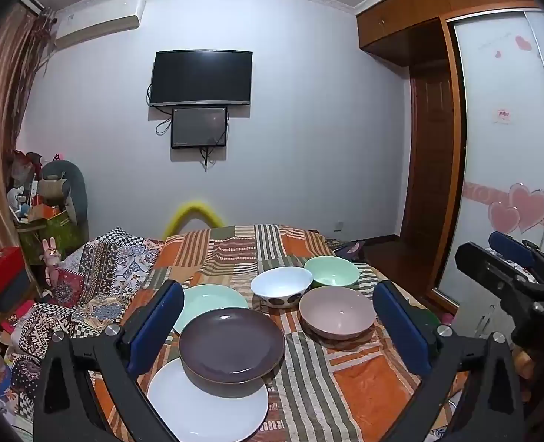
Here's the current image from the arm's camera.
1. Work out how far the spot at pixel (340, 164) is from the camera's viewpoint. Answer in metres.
1.94
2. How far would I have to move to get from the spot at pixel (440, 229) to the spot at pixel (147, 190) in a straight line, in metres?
2.60
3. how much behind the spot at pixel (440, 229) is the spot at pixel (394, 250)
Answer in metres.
0.44
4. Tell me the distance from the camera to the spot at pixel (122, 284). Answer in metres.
0.76
